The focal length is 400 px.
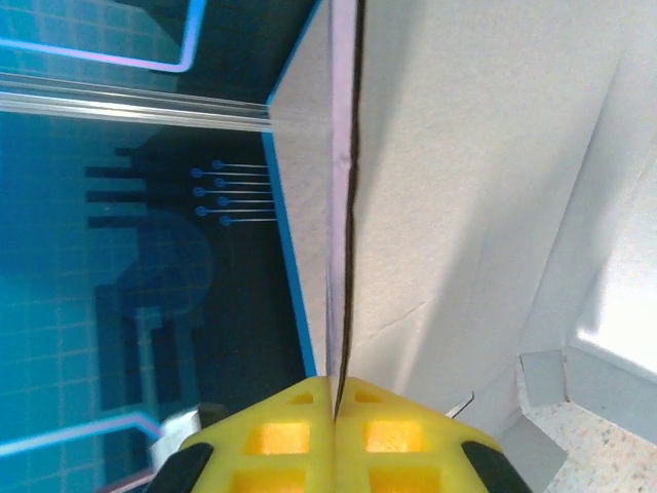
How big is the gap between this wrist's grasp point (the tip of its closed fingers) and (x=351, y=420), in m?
0.02

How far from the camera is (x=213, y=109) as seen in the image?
73.0cm

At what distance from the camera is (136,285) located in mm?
605

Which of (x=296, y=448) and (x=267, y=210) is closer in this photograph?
(x=296, y=448)

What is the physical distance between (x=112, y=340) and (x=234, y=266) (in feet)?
0.70

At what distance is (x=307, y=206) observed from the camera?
612 mm

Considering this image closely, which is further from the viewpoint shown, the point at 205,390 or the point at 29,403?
the point at 205,390

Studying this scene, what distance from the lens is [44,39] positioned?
55.3 cm

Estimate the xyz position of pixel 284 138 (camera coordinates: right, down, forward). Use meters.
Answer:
(-0.076, -0.189, 0.676)

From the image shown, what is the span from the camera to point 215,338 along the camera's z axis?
0.63 m

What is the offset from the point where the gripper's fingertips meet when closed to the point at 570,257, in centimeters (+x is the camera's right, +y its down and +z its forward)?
(15.7, -3.0, 17.1)

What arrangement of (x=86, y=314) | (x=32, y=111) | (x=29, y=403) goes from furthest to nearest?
1. (x=32, y=111)
2. (x=86, y=314)
3. (x=29, y=403)

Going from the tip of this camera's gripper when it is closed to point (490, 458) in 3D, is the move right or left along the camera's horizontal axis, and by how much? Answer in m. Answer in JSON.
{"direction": "right", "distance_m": 0.022}

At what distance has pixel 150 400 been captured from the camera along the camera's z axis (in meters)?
0.56

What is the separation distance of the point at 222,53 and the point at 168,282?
0.37m

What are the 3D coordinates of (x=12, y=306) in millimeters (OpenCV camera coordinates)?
(-423, 75, 530)

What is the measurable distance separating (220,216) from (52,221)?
0.24 metres

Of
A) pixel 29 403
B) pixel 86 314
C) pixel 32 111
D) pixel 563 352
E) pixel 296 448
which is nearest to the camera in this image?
pixel 296 448

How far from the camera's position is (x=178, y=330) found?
61.0cm

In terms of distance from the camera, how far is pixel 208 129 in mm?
745

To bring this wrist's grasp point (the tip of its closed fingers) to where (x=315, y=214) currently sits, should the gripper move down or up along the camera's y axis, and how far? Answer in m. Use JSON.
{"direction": "up", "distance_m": 0.088}

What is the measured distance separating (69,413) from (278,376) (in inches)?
11.46

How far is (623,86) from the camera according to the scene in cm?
22.3

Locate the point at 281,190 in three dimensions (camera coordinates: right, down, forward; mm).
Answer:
(-86, -107, 718)

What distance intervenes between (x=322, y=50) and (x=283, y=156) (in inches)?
7.54

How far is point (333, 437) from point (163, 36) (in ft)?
2.21
